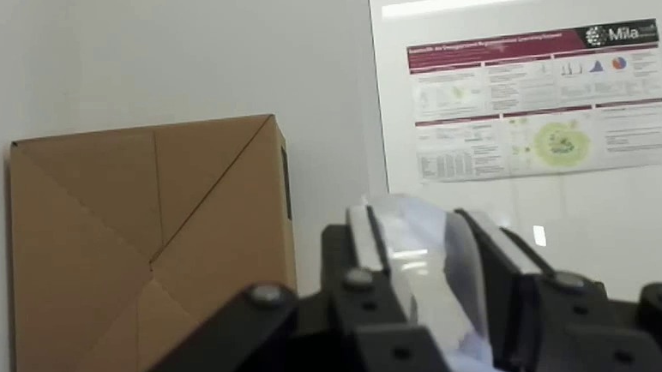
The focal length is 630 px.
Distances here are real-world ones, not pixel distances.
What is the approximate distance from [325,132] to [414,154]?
1.108 meters

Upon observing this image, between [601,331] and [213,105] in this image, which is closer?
[601,331]

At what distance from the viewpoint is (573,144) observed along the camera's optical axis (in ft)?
7.173

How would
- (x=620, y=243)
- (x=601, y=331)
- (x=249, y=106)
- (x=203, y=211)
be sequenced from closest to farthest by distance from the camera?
1. (x=601, y=331)
2. (x=203, y=211)
3. (x=249, y=106)
4. (x=620, y=243)

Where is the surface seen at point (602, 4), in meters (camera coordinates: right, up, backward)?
(0.939, 0.630, -2.229)

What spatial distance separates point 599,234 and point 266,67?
1.449 meters

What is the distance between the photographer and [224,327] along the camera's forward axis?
0.360 ft

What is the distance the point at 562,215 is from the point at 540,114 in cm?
35.4

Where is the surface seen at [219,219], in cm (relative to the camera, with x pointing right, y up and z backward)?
(-17.7, -5.4, -99.1)

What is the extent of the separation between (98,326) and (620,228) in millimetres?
1772

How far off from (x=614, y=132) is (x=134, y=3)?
1662 mm

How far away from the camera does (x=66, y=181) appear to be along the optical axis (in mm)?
986

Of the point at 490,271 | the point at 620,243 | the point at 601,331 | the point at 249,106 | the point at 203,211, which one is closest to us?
the point at 601,331

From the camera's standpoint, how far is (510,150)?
2.205m

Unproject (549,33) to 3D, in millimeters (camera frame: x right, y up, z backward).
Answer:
(760, 533, -2236)

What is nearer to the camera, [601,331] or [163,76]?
[601,331]

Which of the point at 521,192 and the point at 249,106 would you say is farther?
the point at 521,192

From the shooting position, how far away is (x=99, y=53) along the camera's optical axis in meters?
1.204

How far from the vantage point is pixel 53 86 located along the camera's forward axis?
1.132 meters

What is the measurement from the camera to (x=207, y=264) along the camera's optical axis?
982 mm

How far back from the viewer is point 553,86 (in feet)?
7.264

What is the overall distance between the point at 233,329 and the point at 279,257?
889mm

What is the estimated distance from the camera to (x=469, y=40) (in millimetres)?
2258
